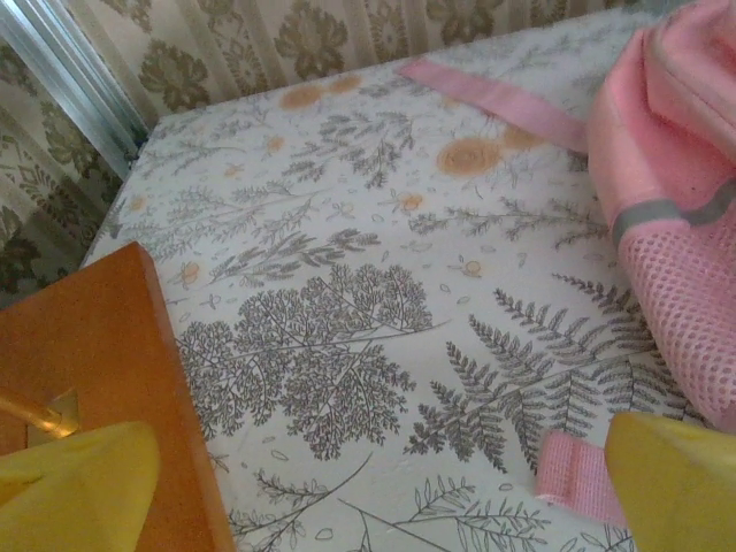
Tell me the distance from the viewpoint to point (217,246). About 294mm from the camera.
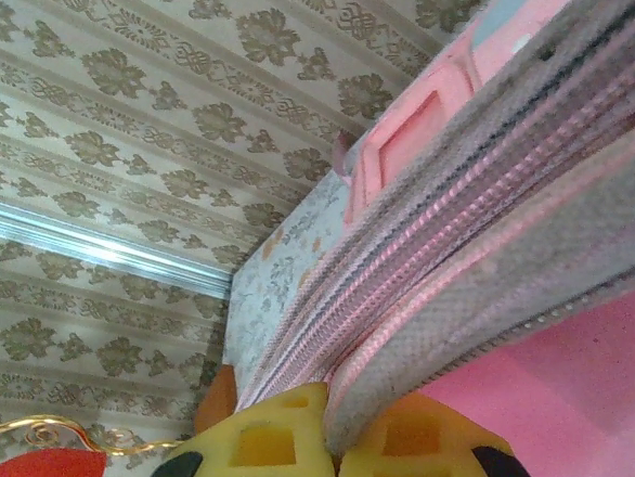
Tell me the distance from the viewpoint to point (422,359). About 61mm from the camera.
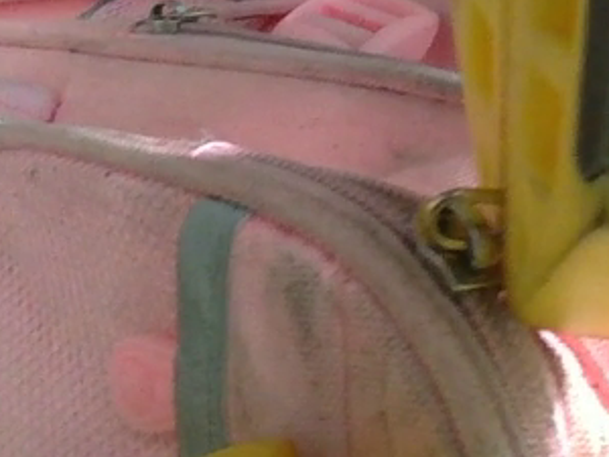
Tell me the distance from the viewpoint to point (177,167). About 112mm from the camera.
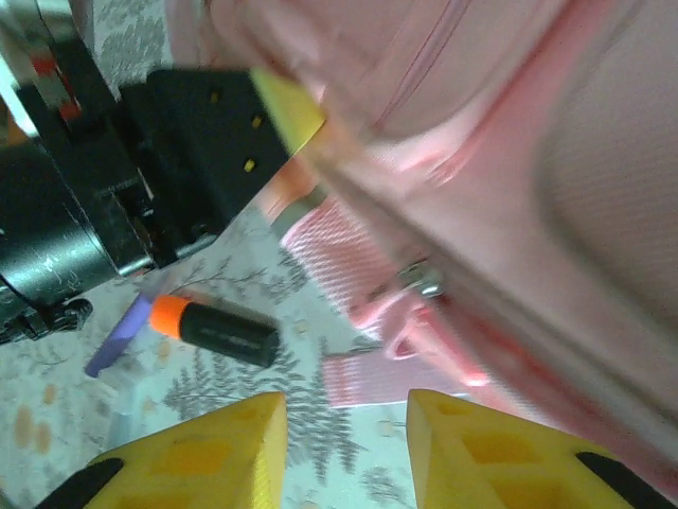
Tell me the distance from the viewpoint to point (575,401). About 124mm from the camera.
